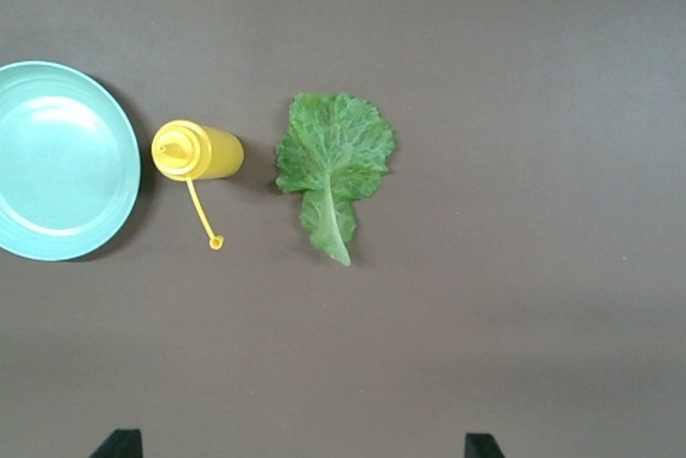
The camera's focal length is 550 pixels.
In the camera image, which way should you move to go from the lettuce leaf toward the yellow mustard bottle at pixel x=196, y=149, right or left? left
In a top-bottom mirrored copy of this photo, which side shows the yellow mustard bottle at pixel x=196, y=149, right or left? left
